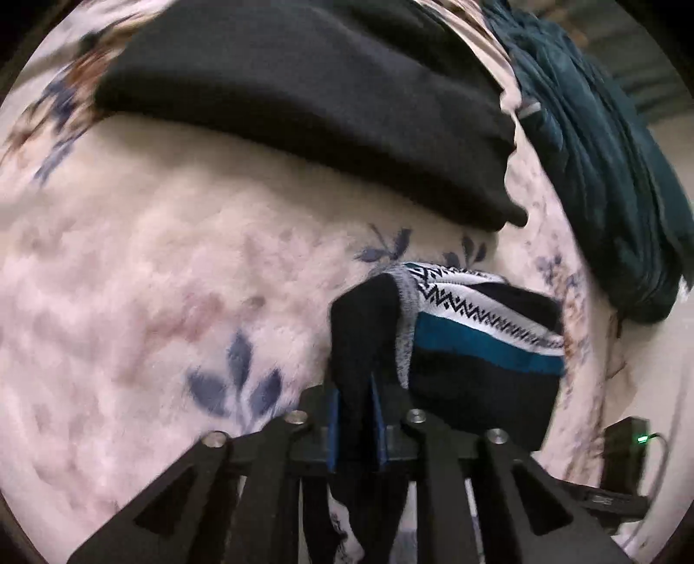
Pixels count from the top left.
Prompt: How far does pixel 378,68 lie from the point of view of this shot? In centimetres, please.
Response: 12.2 centimetres

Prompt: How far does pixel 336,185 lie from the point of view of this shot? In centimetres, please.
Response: 13.6 centimetres

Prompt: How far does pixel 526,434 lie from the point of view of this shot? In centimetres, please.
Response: 14.3 centimetres

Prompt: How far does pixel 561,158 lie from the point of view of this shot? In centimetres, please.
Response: 27.0 centimetres

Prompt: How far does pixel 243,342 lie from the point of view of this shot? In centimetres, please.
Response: 10.8 centimetres

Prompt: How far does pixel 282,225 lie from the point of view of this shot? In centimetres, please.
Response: 12.1 centimetres

